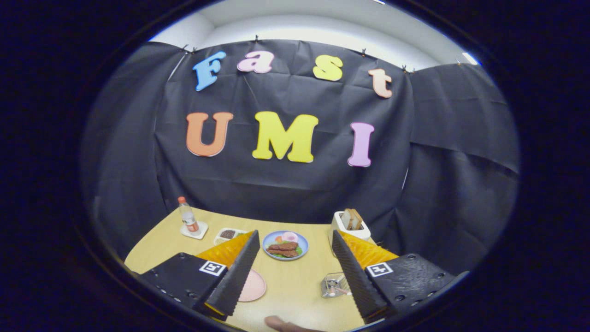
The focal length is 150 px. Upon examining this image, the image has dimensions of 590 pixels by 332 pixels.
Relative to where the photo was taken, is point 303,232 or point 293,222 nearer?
point 303,232

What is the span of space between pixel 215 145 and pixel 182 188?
1.465 feet

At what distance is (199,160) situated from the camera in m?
0.772

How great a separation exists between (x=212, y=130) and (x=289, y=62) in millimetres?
700

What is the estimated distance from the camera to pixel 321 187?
2.888 feet

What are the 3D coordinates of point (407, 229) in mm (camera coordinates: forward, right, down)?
(733, 751, 482)

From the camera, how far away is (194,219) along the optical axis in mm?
505

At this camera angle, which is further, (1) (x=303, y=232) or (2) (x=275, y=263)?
(1) (x=303, y=232)

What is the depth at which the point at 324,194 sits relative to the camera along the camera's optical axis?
2.931 feet

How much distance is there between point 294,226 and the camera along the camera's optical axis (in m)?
0.756

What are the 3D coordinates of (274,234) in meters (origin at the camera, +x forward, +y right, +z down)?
(0.639, -0.118, 0.357)

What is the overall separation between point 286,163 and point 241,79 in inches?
26.97

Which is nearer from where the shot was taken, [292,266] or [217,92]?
[292,266]

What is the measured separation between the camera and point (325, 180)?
34.31 inches

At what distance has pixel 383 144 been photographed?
0.861m

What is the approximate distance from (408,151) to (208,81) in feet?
4.846

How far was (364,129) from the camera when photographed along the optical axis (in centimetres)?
82.9
